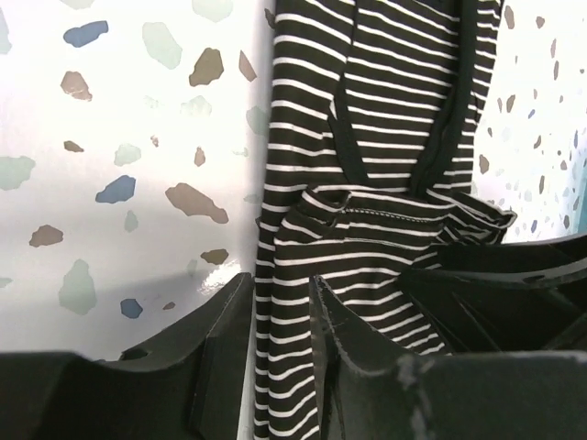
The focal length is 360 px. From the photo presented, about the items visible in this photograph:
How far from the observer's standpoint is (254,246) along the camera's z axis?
180 mm

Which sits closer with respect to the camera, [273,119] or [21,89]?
[21,89]

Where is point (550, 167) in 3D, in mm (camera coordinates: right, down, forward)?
(278, -62, 390)

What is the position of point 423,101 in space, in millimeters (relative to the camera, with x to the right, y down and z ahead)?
(82, -81, 236)

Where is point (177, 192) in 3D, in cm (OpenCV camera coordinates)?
(-5.3, -1.3, 15.5)

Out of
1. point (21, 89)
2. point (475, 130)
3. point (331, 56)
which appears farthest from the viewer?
point (475, 130)

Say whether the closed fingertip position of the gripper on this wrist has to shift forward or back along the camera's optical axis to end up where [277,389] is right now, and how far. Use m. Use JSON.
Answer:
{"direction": "forward", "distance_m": 0.032}

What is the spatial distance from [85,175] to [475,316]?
19.8 centimetres

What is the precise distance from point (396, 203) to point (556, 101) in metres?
0.304

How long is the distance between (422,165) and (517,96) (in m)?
0.166

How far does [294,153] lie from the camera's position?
17.6 centimetres

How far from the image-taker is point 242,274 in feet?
0.470

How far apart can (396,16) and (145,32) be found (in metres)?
0.146

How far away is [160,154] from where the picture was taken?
0.487 feet

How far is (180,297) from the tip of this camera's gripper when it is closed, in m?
0.048

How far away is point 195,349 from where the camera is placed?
7.5 centimetres

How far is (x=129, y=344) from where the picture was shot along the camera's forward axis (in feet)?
0.491

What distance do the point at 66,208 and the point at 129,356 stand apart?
0.283ft

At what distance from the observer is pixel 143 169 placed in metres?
0.145

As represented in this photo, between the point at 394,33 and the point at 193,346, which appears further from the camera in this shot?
the point at 394,33

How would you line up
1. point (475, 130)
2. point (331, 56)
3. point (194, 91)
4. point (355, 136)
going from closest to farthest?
point (194, 91) → point (331, 56) → point (355, 136) → point (475, 130)

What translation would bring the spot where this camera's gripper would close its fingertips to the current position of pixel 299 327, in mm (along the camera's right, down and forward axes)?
(8, 29, 34)

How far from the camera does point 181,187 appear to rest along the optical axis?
155mm

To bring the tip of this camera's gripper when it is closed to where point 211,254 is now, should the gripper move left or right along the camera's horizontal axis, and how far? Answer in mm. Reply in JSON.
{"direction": "left", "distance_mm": 33}

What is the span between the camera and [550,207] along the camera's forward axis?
40.3 centimetres

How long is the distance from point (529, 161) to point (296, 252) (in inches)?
12.02
